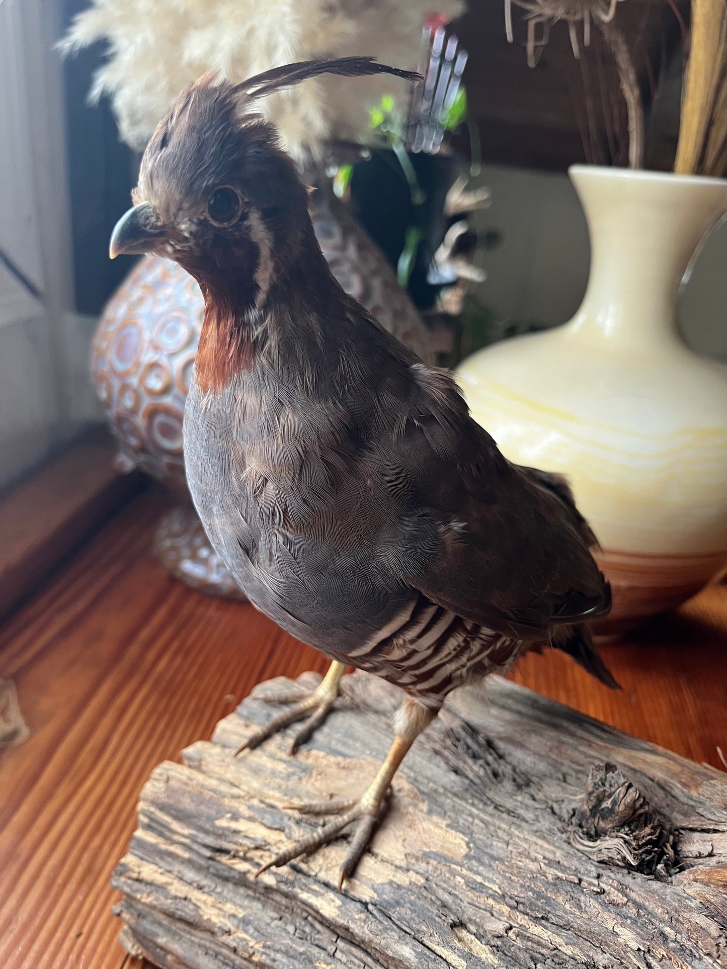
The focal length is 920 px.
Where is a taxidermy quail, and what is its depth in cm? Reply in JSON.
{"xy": [343, 447], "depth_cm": 27.1}
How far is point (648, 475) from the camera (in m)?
0.42
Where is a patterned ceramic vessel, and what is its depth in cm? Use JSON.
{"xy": [167, 364], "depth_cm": 46.8}
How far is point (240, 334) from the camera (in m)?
0.27
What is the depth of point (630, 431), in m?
0.42
